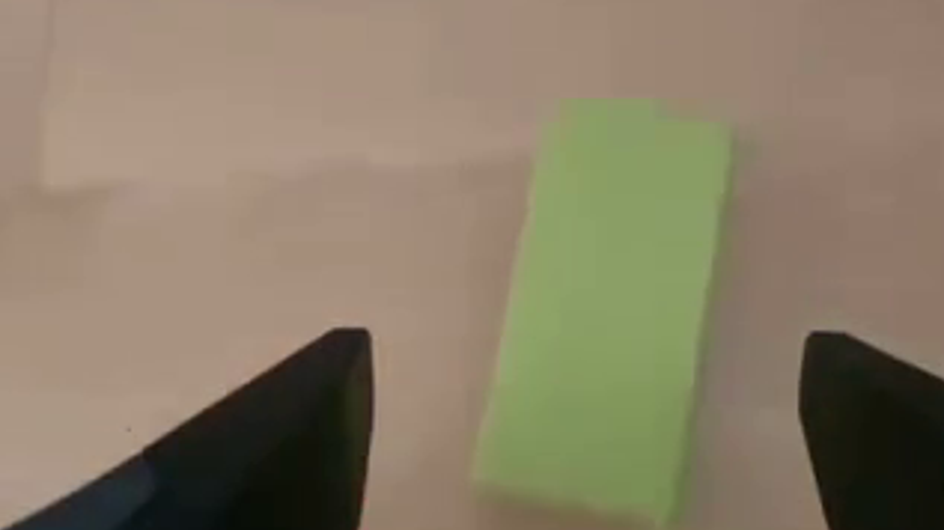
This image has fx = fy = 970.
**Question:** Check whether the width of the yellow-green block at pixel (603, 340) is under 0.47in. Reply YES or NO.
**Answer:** NO

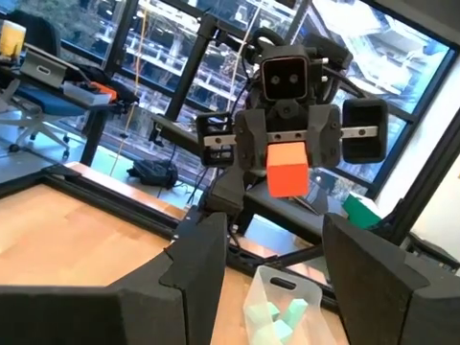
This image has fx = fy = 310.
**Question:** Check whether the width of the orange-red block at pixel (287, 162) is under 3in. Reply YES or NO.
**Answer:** YES

